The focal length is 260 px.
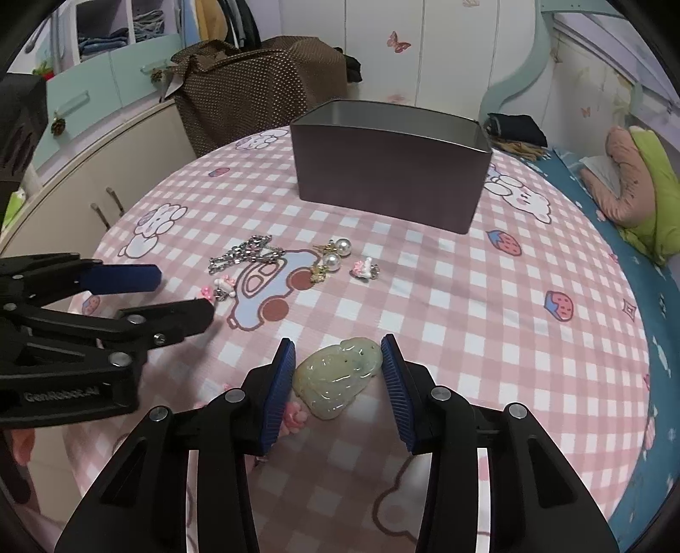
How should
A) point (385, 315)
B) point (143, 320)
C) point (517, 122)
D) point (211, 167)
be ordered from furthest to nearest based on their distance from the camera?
point (517, 122) > point (211, 167) > point (385, 315) > point (143, 320)

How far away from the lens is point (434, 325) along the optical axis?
135 millimetres

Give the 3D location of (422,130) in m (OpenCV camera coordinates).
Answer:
(0.082, -0.145, 0.210)

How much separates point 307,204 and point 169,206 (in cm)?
15.4

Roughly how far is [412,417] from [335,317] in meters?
0.08

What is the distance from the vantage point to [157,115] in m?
0.59

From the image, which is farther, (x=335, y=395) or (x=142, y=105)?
(x=142, y=105)

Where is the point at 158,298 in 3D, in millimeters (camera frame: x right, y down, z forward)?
(-124, 11, 154)

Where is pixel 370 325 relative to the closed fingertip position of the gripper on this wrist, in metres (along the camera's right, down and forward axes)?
(0.018, -0.014, 0.008)

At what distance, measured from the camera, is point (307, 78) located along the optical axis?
2.087 ft

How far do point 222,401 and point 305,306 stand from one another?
3.22 inches

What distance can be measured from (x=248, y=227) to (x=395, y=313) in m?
0.13

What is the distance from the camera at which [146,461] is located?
1.65 inches

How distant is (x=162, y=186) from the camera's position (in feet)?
0.87

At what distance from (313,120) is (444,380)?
216mm

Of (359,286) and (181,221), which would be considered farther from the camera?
(181,221)

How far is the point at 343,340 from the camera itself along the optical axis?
0.13 meters

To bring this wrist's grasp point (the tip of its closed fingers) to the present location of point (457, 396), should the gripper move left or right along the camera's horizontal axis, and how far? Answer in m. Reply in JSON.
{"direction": "right", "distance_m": 0.038}

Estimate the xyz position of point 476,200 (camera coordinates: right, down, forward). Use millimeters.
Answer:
(98, -57, 157)

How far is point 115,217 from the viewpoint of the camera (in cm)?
55.3

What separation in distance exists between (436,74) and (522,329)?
4.947 ft

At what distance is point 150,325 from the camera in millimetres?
85

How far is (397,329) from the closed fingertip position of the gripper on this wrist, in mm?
34

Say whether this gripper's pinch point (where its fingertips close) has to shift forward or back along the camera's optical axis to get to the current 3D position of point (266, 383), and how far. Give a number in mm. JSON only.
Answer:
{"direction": "back", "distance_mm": 44}

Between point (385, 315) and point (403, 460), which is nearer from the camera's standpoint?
point (403, 460)

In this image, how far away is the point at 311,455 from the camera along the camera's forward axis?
0.10 meters

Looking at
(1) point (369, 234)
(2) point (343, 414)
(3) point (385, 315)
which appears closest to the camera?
(2) point (343, 414)
